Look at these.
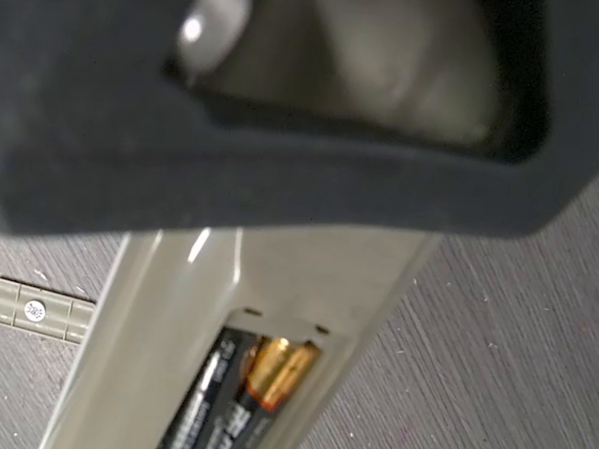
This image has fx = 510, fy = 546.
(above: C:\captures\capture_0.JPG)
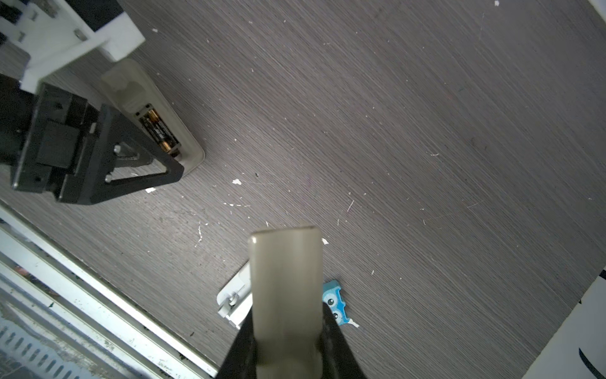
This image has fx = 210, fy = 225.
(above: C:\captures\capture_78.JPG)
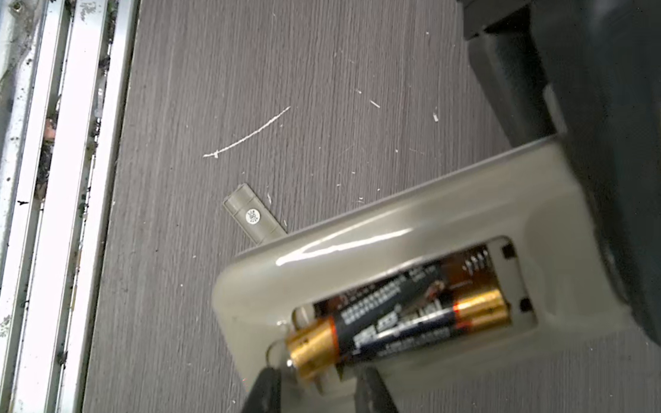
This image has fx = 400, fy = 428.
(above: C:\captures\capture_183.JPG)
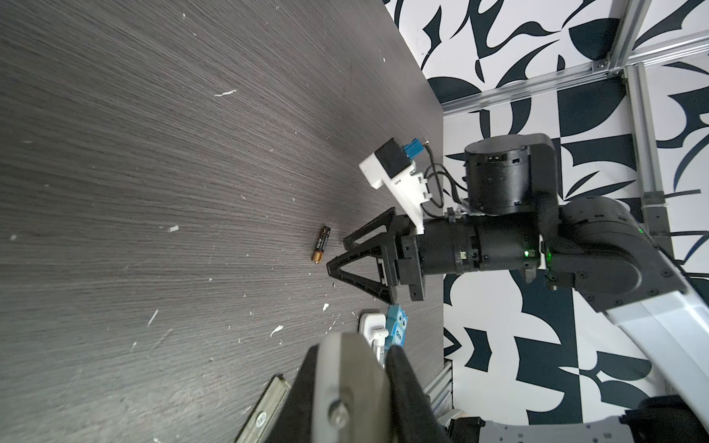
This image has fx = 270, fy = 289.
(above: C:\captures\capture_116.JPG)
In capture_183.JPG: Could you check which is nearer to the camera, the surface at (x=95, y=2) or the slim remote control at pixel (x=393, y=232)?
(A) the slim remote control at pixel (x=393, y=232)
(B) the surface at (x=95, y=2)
(A) the slim remote control at pixel (x=393, y=232)
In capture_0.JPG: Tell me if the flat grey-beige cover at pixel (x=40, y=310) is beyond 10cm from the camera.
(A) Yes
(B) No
(A) Yes
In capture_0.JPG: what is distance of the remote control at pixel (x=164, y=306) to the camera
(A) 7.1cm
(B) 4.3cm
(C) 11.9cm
(A) 7.1cm
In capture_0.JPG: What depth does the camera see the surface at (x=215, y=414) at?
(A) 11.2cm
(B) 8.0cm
(B) 8.0cm
